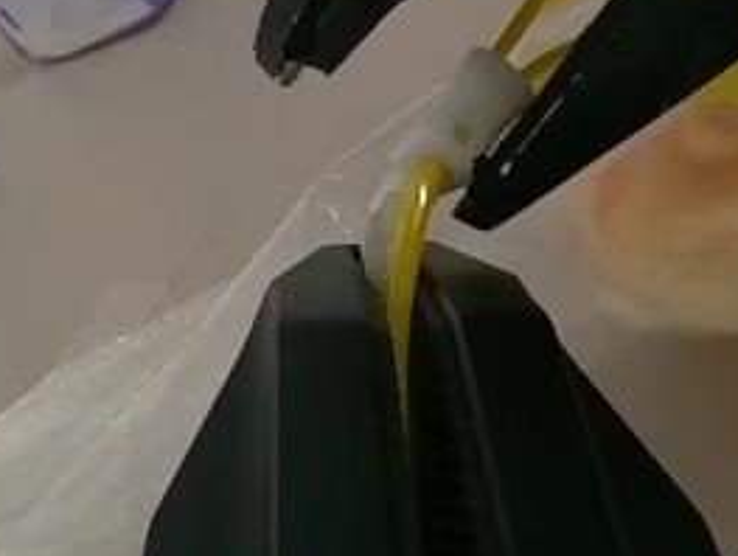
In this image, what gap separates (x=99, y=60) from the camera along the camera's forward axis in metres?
0.469

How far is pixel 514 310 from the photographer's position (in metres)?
0.080

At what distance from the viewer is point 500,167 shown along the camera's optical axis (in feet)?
0.309

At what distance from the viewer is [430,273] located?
0.084 metres

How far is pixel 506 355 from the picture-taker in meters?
0.076

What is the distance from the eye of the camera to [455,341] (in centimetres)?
7.6

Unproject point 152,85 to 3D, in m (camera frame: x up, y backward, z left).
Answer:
(0.075, -0.422, 0.084)

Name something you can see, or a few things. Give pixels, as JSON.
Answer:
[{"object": "clear plastic bag", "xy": [82, 450]}]

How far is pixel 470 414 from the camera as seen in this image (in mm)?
71

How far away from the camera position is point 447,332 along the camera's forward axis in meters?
0.077
